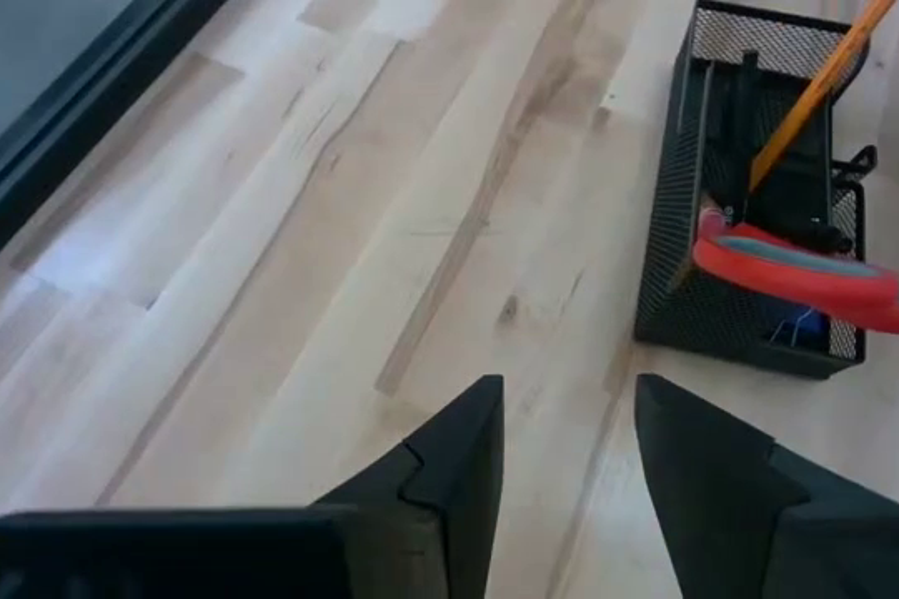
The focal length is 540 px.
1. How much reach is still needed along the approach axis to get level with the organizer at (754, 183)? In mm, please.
172
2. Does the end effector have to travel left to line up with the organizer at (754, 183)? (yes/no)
No
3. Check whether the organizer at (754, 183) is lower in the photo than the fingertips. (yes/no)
No
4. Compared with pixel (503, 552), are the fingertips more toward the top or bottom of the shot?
Top
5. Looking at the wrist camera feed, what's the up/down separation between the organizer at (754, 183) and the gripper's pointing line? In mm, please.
up 21
